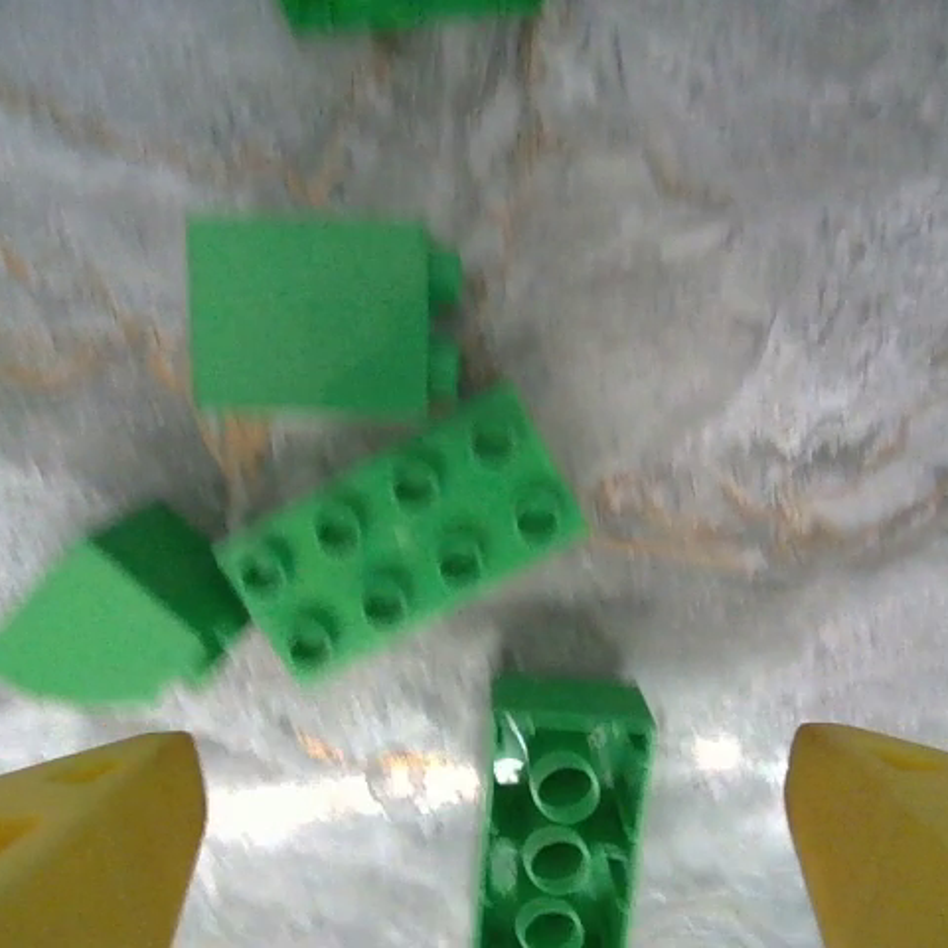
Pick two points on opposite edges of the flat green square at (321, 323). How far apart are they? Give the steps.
Physical size ~ 3.1 cm
Edges: (320, 414), (324, 218)
Size in the image = sqrt((324 - 320)**2 + (414 - 218)**2) = 196 px
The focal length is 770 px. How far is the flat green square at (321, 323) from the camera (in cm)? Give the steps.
Depth = focal length * physical size / size in the image = 770 * 3.1 / 196 = 12.2 cm
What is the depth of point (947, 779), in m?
0.074
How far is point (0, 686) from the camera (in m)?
0.166
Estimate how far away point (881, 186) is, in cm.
15.1
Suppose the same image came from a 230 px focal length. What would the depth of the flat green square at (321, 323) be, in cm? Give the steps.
Depth = focal length * physical size / size in the image = 230 * 3.1 / 196 = 3.6 cm
